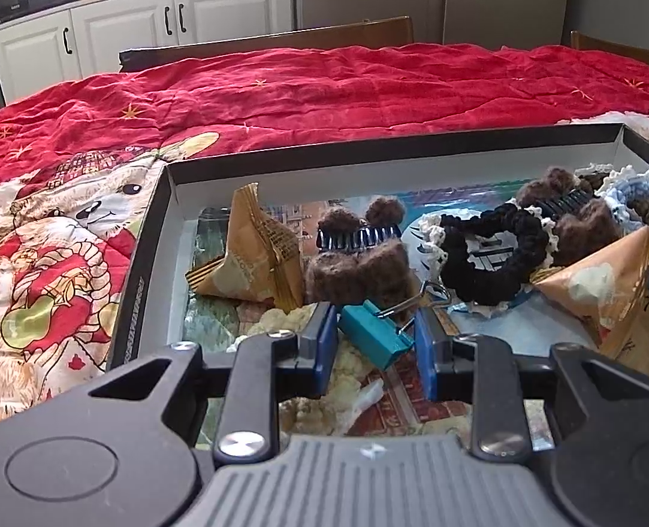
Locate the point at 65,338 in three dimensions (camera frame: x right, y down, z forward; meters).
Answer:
(-0.129, 0.040, 0.193)

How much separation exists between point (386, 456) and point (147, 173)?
0.300m

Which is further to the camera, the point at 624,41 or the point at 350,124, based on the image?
the point at 624,41

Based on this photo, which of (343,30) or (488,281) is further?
(343,30)

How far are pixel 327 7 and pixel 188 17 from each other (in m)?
0.615

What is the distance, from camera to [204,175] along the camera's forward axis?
0.808ft

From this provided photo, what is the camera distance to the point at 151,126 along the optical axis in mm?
369

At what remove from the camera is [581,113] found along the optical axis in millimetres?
360

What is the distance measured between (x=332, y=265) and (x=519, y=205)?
0.108 metres

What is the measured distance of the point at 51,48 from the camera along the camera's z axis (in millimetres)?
1419

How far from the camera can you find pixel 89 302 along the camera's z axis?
21.3 cm

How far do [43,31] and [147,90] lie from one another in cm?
151.6

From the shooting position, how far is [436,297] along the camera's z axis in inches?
7.95

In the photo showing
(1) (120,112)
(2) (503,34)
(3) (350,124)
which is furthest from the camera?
(2) (503,34)

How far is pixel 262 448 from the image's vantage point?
65mm

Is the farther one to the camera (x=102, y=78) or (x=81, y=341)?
(x=102, y=78)

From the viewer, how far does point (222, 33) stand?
4.880 ft

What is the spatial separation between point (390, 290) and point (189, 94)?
0.331 meters

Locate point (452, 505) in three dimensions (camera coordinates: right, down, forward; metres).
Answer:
(0.015, 0.032, 0.050)

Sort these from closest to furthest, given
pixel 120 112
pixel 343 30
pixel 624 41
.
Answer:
pixel 120 112
pixel 343 30
pixel 624 41

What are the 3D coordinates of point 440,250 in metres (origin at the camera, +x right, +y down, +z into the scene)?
(0.048, -0.005, 0.182)

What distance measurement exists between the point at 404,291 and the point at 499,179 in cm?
12.7

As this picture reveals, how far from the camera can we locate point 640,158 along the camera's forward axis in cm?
25.2
